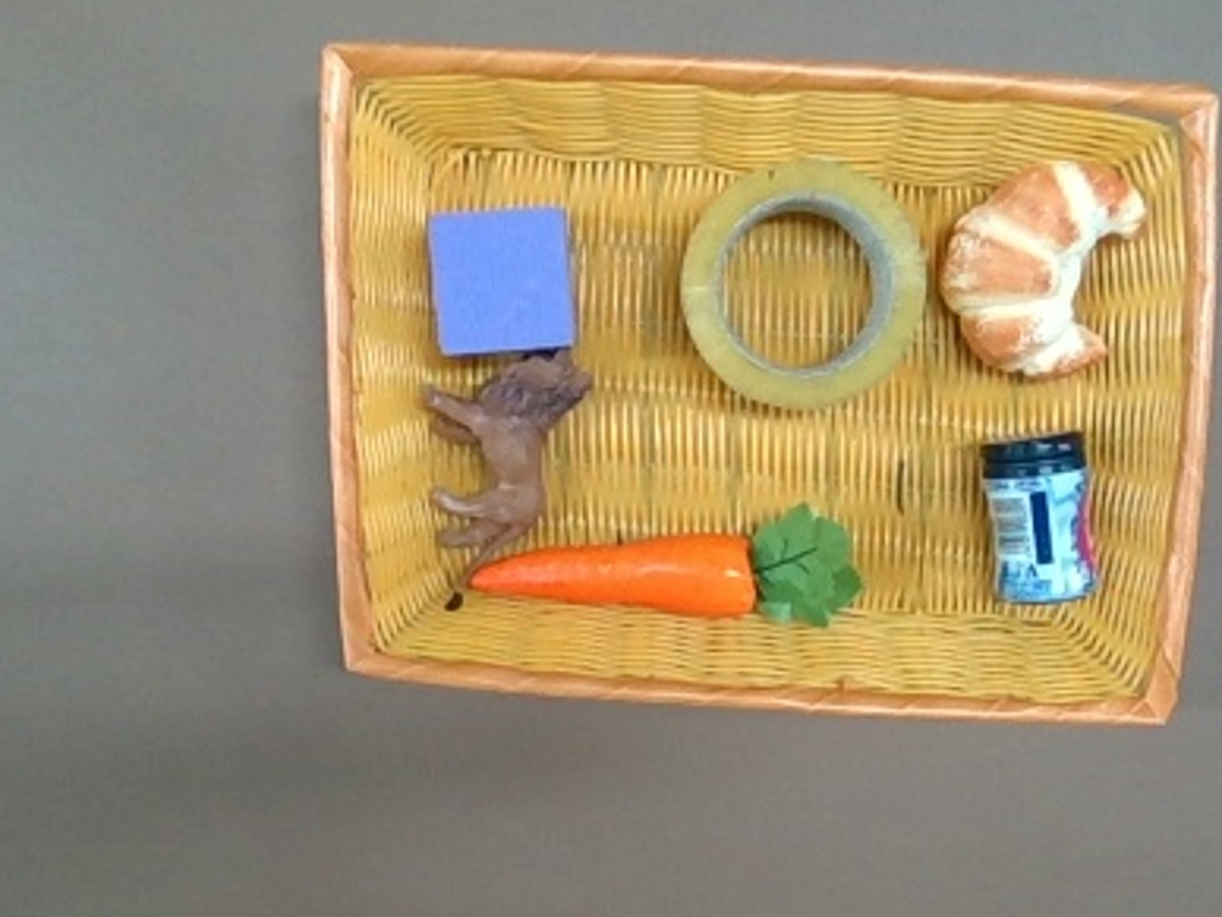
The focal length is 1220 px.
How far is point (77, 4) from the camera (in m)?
0.588
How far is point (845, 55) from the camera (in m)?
0.583
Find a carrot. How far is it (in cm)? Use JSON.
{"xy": [672, 575], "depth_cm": 59.5}
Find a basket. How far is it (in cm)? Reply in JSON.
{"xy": [628, 143], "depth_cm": 56.7}
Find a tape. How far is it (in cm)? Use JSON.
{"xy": [810, 184], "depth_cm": 54.3}
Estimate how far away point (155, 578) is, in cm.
63.1
